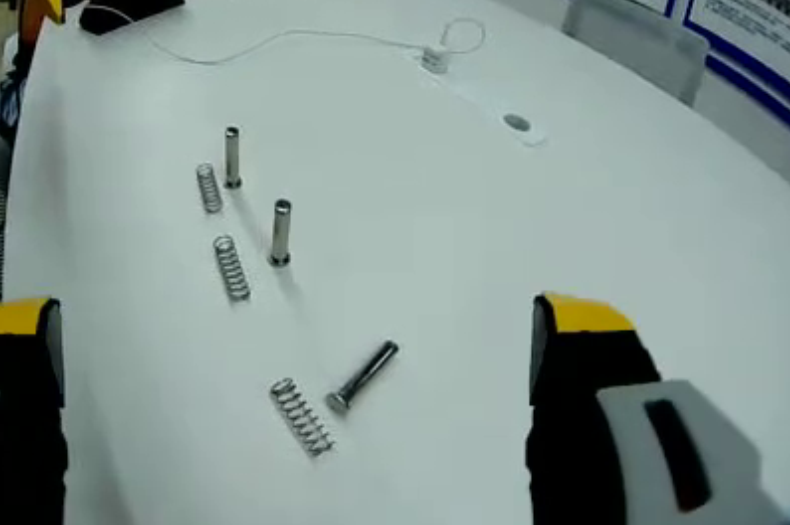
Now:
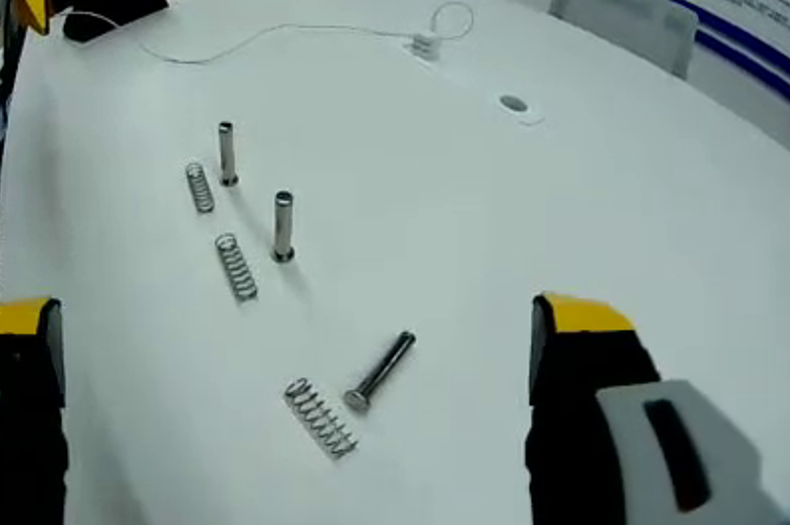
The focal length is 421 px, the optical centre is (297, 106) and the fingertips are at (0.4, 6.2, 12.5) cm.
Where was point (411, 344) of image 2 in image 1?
[394, 353]
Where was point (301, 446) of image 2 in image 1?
[282, 444]
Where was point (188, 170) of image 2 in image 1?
[198, 170]
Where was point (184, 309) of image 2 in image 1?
[181, 306]
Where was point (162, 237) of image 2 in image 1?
[164, 238]
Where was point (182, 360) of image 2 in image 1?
[176, 355]
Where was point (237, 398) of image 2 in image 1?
[227, 397]
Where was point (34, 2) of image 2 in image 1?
out of view
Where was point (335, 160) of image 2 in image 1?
[336, 168]
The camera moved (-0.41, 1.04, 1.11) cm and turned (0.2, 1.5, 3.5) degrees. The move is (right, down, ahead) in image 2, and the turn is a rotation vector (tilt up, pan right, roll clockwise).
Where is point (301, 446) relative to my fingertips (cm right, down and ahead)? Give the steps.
Same point in image 1: (282, 444)
Lens distortion: too large to triangulate
Estimated depth ~ 16.7 cm
Right of the camera ~ 0.2 cm
Down from the camera ~ 17.8 cm
Offset = (right, down, depth) - fingertips = (0.2, 17.8, 16.7) - (0.4, 6.2, 12.5) = (-0.2, 11.6, 4.2) cm
Between the fingers? no
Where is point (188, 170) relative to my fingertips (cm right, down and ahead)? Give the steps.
Same point in image 1: (198, 170)
Lens distortion: small
Corrected for the turn = (198, 170) rotated by (-0.2, -1.5, -3.5) degrees = (190, 178)
Disparity in y = 178 - 170 = 8 px, too small to triangulate
Estimated depth ~ 35.9 cm
Right of the camera ~ -9.6 cm
Down from the camera ~ 5.6 cm
Offset = (right, down, depth) - fingertips = (-9.6, 5.6, 35.9) - (0.4, 6.2, 12.5) = (-10.0, -0.6, 23.4) cm
Between the fingers? no
